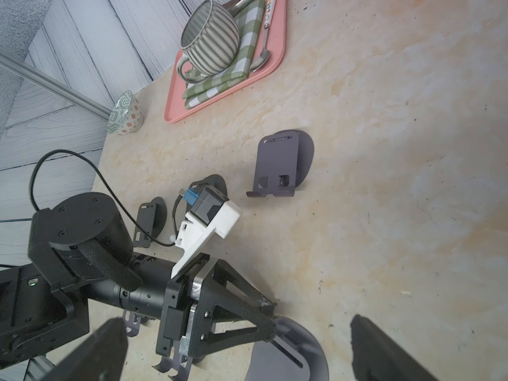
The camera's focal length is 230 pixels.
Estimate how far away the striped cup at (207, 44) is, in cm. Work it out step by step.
Actual size ≈ 10.5 cm
Opposite edges: (182, 32), (234, 57)
Size in pixels = sqrt((234 - 182)^2 + (57 - 32)^2) = 58 px
Distance from the camera = focal length * actual size / size in pixels = 230 * 10.5 / 58 = 41.6 cm
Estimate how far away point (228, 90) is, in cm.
40.8
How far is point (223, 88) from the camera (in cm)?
42.7
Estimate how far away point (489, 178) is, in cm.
18.4
